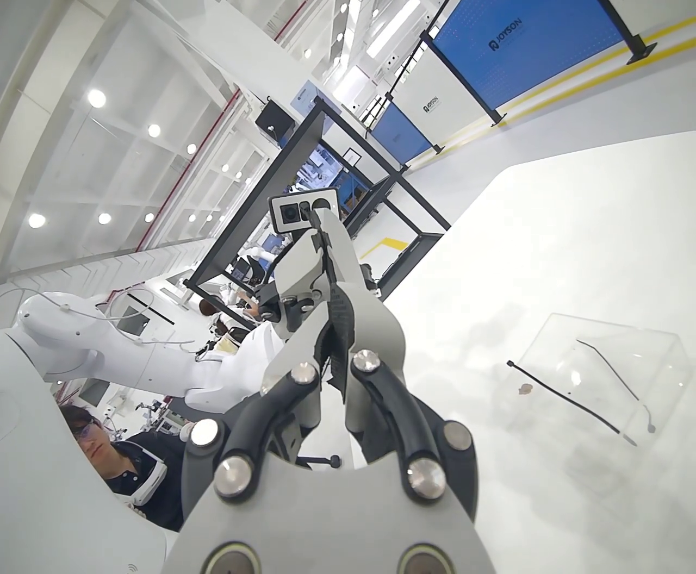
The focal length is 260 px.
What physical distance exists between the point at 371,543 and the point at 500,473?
9.98 inches

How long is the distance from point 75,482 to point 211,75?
4.473 meters

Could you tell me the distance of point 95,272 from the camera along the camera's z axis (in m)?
3.583

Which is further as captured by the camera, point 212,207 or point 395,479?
point 212,207

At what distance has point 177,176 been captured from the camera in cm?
435.8

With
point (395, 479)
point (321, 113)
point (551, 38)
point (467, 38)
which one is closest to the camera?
point (395, 479)

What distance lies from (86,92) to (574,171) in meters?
3.709

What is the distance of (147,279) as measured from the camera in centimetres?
437.7

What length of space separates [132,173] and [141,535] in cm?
442.9

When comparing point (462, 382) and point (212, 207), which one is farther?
point (212, 207)

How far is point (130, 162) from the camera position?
337.4 cm

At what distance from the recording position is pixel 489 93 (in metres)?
1.858

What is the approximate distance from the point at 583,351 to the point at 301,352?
282mm

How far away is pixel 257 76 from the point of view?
2660 millimetres

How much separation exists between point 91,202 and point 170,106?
1.585 meters

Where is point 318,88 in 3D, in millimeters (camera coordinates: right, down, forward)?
(-200, -2046, 2808)

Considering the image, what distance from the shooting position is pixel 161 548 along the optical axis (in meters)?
0.325

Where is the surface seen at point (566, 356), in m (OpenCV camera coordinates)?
(0.221, 0.075, 0.240)

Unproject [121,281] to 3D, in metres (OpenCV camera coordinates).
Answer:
(-3.292, 0.055, 3.989)

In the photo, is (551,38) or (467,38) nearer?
(551,38)

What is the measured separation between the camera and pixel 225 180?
15.738 ft

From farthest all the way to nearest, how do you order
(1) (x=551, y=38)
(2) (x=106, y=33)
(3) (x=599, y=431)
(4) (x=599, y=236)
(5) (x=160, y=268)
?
(5) (x=160, y=268), (2) (x=106, y=33), (1) (x=551, y=38), (4) (x=599, y=236), (3) (x=599, y=431)

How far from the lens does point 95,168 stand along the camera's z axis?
2.974 m
